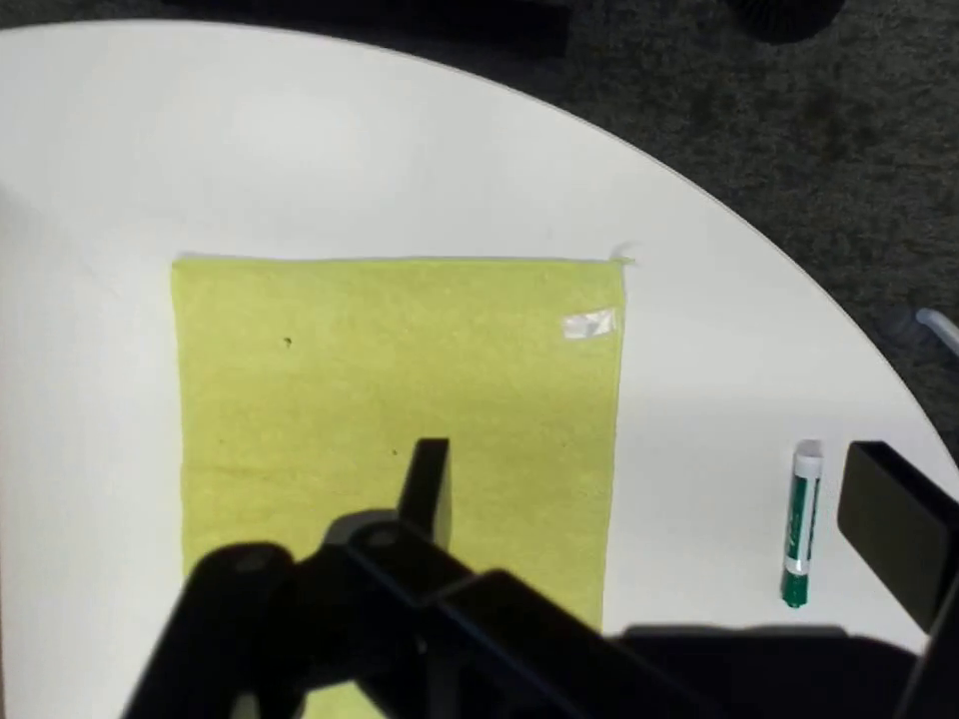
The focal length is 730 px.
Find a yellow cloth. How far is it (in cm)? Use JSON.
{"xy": [407, 380], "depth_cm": 53.1}
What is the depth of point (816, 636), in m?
0.10
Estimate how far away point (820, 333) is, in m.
0.52
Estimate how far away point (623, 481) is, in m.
0.55
